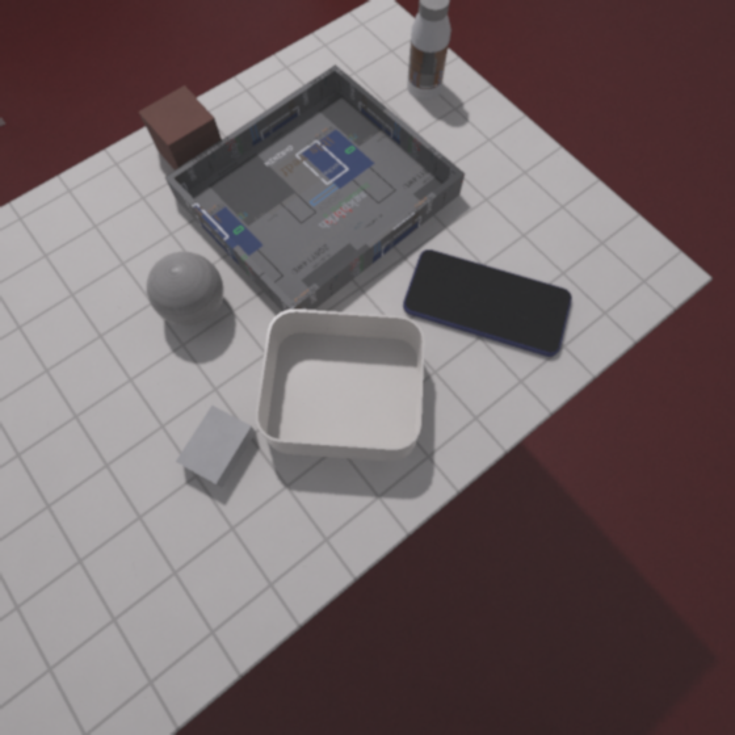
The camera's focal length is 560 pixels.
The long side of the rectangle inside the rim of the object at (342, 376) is 14 cm.
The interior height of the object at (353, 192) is 3 cm.
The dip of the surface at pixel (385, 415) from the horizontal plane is 0°.
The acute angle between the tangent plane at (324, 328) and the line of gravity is 2°.
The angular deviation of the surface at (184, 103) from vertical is 90°.
